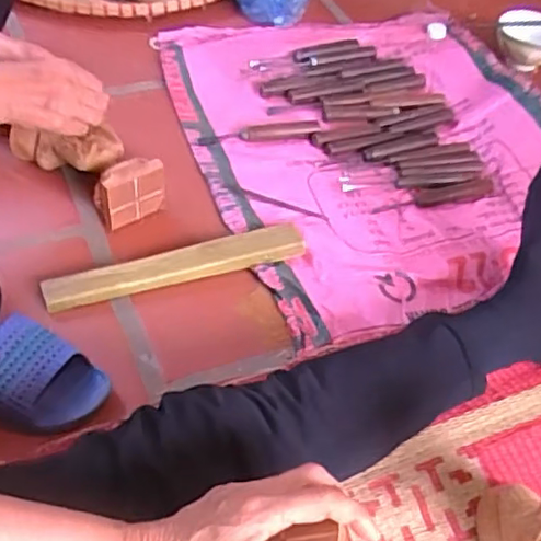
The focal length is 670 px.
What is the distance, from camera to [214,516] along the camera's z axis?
37.8 cm

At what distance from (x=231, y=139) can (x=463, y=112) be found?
33.0 centimetres

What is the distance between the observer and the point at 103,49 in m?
1.057

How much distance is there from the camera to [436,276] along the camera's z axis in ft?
2.464

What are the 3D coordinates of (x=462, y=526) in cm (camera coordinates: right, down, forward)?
(17.1, 22.6, 55.7)

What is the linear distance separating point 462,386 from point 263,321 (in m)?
0.222

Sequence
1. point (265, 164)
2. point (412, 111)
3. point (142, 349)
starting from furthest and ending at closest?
1. point (412, 111)
2. point (265, 164)
3. point (142, 349)

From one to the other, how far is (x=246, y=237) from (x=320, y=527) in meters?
0.425

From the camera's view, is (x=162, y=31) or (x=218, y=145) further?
(x=162, y=31)

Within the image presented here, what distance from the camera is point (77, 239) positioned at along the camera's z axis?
0.794 metres

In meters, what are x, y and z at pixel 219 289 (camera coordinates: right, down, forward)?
(-0.053, 0.023, 0.738)

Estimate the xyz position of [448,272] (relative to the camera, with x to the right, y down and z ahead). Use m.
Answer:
(0.203, 0.003, 0.752)

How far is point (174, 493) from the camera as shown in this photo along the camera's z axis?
1.484ft

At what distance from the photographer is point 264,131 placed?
925mm

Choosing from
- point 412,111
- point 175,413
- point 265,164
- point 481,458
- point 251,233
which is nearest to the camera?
point 175,413

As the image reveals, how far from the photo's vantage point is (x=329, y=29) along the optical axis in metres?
1.101

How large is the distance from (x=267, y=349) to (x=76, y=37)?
61.4 cm

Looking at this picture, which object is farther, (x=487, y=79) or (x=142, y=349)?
(x=487, y=79)

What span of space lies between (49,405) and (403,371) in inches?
12.49

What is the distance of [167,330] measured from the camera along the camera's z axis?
699 mm

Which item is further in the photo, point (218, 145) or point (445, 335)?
point (218, 145)

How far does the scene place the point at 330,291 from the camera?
0.733 metres

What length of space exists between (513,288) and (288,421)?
0.927ft
